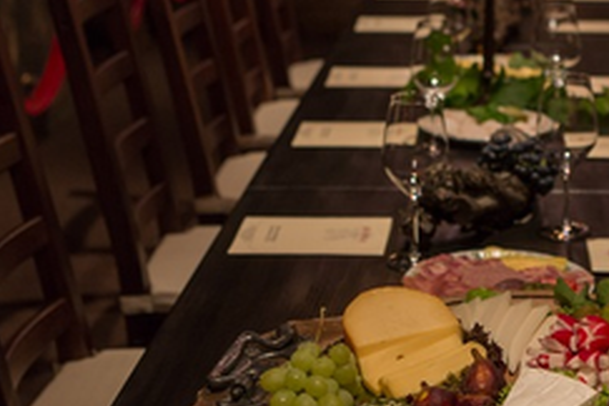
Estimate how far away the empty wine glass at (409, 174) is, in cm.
209.0
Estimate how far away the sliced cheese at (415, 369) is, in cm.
154.8
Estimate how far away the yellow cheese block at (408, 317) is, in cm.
159.7
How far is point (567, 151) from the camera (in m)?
2.22
